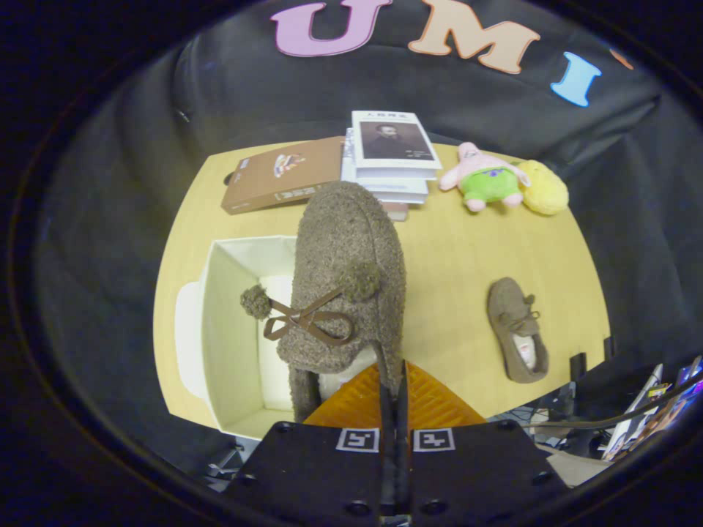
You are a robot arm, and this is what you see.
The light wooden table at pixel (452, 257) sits 44 cm from the camera.
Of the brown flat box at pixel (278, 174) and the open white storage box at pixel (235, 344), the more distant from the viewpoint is the brown flat box.
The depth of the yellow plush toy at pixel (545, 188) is 43 cm.
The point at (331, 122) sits 67 cm from the camera.
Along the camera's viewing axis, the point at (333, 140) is 49 cm out.
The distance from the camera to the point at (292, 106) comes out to 59 cm.
